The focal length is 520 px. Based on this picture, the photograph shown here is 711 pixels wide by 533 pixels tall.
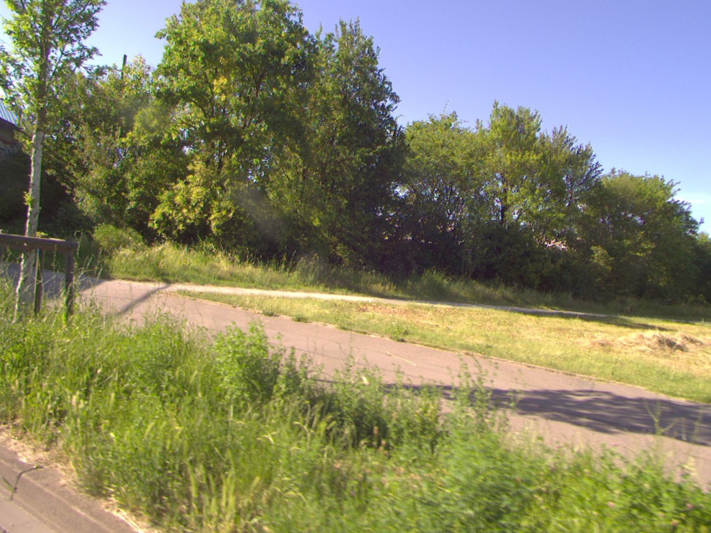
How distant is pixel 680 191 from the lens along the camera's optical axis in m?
39.9

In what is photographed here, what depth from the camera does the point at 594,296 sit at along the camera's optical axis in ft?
101

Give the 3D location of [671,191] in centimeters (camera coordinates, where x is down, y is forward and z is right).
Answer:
(-570, 4045, 2507)

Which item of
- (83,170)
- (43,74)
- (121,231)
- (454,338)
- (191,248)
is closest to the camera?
(43,74)

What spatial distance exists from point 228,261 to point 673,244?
111ft

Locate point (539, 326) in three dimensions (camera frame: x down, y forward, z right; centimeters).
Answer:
(162, 1439, 515)

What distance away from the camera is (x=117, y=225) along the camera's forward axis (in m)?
19.2

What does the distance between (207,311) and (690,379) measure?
27.4 ft

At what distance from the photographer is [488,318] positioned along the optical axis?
14257 mm

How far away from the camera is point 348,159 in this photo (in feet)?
77.4

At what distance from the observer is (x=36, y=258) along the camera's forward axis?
6046 millimetres

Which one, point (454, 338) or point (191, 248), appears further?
point (191, 248)

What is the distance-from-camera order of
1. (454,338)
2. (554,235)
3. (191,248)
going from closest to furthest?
1. (454,338)
2. (191,248)
3. (554,235)

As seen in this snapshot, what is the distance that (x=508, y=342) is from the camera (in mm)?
9820

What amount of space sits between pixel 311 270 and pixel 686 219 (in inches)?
1469

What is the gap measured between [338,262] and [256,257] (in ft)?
18.7

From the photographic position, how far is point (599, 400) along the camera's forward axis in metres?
6.23

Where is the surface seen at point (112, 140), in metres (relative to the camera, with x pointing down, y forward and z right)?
(-4.77, 20.82, -9.55)

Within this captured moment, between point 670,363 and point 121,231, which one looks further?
point 121,231

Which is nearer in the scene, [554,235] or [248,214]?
[248,214]

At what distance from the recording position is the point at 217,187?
2098cm

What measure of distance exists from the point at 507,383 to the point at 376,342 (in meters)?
2.57

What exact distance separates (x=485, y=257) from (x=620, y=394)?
19.7m
